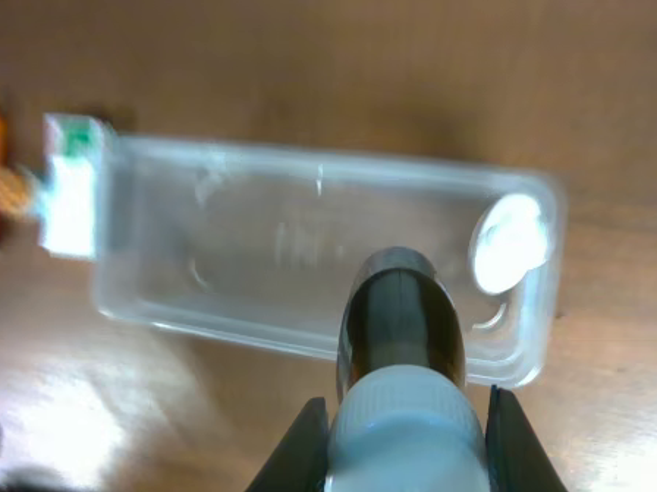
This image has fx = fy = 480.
The point at <360, 76> vs the point at <87, 482>, which is nearer the lens?

The point at <360, 76>

Given the point at <618, 394> and the point at <496, 289>, return the one closer to the camera.

The point at <496, 289>

How far back from the lens is the point at <516, 145>?

36.1 centimetres

Camera distance of the point at <600, 119>?

34.2 centimetres

Kindly provide the distance between the point at <496, 289> and the point at <516, 145>.

13.7 centimetres

From this vantage point, how far off is the point at <621, 426>?

34.5 centimetres

Give me the direct distance from the point at <618, 394> to the point at <360, 76>.

32.8 centimetres

